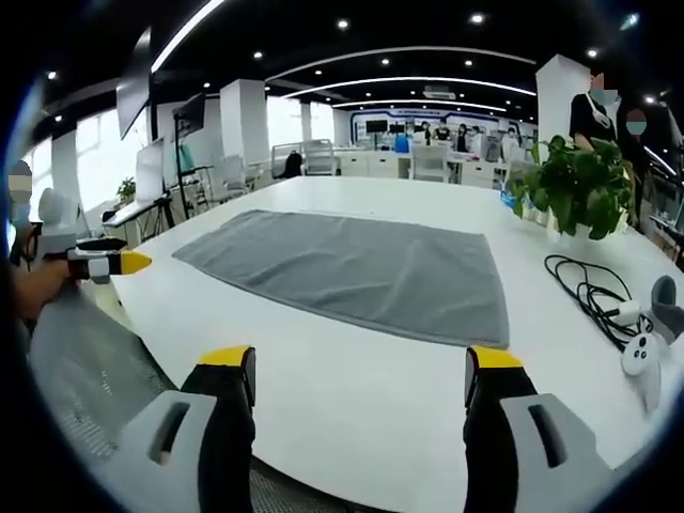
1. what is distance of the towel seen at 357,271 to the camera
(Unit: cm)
36.9
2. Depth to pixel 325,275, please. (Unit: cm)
36.1
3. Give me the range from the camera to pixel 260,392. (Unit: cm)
17.9
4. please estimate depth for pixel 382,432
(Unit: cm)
14.5
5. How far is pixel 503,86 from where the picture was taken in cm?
325.3
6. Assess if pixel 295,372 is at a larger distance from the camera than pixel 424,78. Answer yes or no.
no
